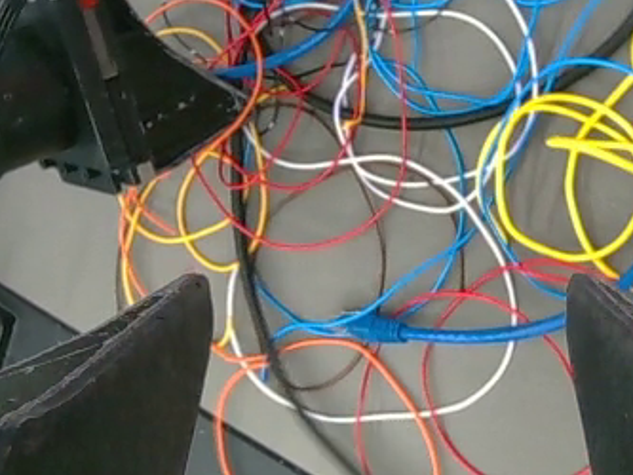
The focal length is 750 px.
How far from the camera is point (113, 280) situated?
0.455 metres

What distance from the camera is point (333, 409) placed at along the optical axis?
1.234 ft

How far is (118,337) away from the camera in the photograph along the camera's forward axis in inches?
4.37

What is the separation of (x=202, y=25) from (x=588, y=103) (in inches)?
8.80

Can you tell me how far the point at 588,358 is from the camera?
129 millimetres

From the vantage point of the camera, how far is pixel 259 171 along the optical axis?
0.399 m

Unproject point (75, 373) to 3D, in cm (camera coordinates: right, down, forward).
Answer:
(-3.0, 1.7, 9.8)

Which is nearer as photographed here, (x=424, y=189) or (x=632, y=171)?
(x=632, y=171)

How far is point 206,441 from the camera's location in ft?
1.360

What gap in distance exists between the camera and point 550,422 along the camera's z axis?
1.047ft

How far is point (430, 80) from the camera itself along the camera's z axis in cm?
34.9

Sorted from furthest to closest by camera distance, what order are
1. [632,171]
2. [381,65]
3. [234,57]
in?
[234,57] > [381,65] > [632,171]

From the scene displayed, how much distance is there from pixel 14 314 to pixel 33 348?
2.7 cm

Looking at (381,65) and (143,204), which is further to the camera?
(143,204)

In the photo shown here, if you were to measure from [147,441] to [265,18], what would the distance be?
1.042 ft

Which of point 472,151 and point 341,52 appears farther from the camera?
point 341,52

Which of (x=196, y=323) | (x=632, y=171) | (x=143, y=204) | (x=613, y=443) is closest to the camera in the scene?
(x=613, y=443)

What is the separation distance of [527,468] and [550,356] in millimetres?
51

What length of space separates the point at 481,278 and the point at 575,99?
0.090m

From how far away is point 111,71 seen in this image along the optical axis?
313 millimetres

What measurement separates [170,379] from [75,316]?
14.40 inches

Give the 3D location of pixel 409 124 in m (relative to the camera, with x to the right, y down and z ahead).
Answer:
(0.045, -0.054, 0.350)

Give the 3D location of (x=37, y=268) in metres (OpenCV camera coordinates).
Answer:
(-0.172, 0.019, 0.488)
